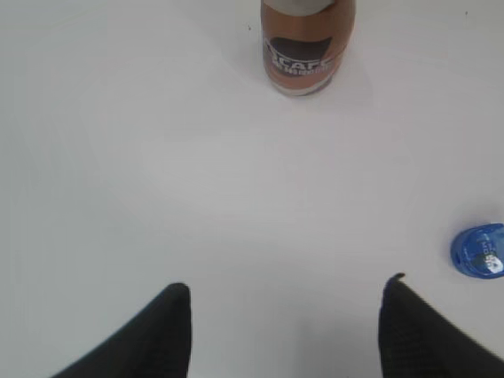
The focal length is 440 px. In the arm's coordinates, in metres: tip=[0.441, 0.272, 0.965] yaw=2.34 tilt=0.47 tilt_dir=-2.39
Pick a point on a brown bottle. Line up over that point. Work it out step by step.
Brown bottle: pixel (306, 33)
Going straight down, the gripper lands at: (280, 268)
Gap right in the image ≈ 0.013 m
Gap up in the image ≈ 0.135 m
Image right, in the arm's axes = (cos(yaw), sin(yaw)) = (cos(2.34), sin(2.34)) = (-0.696, 0.718)
Image up, in the arm's axes = (-sin(yaw), cos(yaw)) = (-0.718, -0.696)
Move = gap right × image right + gap up × image up = 0.013 × (-0.696, 0.718) + 0.135 × (-0.718, -0.696) = (-0.106, -0.085) m
Target = tip + move = (0.441, 0.272) + (-0.106, -0.085) = (0.335, 0.187) m
Distance to move = √((-0.106)² + (-0.085)²) = 0.136 m
Lined up already (within 0.02 m)? 0.136 ≥ 0.02, so no
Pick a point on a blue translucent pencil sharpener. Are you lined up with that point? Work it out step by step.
Blue translucent pencil sharpener: pixel (484, 253)
Going straight down, the gripper lands at: (280, 268)
Gap right in the image ≈ 0.140 m
Gap up in the image ≈ 0.014 m
Image right, in the arm's axes = (cos(yaw), sin(yaw)) = (cos(2.34), sin(2.34)) = (-0.696, 0.718)
Image up, in the arm's axes = (-sin(yaw), cos(yaw)) = (-0.718, -0.696)
Move = gap right × image right + gap up × image up = 0.140 × (-0.696, 0.718) + 0.014 × (-0.718, -0.696) = (-0.107, 0.091) m
Target = tip + move = (0.441, 0.272) + (-0.107, 0.091) = (0.334, 0.363) m
Distance to move = √((-0.107)² + 0.091²) = 0.140 m
Lined up (within 0.02 m)? 0.140 ≥ 0.02, so no
